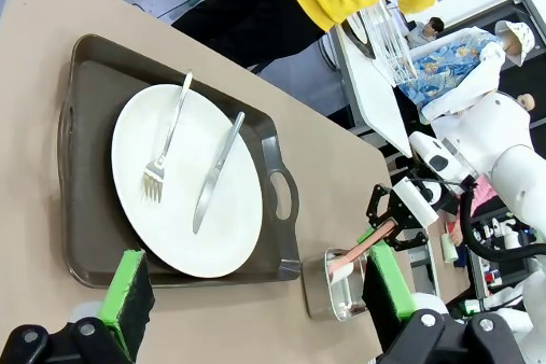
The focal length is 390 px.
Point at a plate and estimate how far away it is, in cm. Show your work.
Position in the image: (213, 252)
Opposite edges: (141, 91), (231, 272)
Size in pixels = sqrt((231 - 141)^2 + (272 - 91)^2) = 202 px
Physical size: about 25.3 cm
Depth = focal length * physical size / size in pixels = 390 * 25.3 / 202 = 48.8 cm
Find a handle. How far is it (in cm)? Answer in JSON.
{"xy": [190, 74], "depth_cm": 52.1}
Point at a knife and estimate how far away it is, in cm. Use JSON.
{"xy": [211, 179], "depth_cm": 52.4}
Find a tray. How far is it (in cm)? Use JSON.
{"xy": [108, 73], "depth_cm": 45.7}
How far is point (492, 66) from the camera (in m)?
1.746
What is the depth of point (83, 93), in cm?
41.7
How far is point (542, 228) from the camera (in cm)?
44.1
